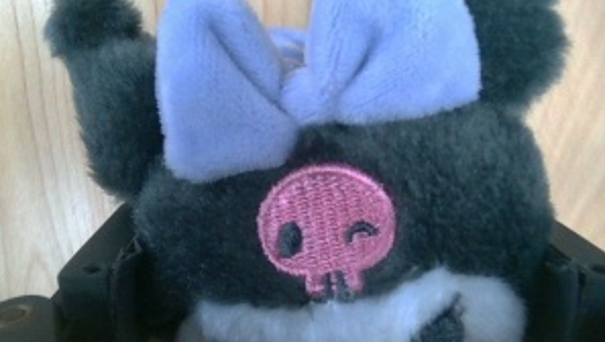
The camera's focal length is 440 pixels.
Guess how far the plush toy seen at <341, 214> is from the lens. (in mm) 63 mm
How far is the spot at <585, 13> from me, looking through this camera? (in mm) 159 mm
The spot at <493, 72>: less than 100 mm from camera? yes
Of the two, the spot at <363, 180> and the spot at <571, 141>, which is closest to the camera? the spot at <363, 180>
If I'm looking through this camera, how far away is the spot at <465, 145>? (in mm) 65 mm
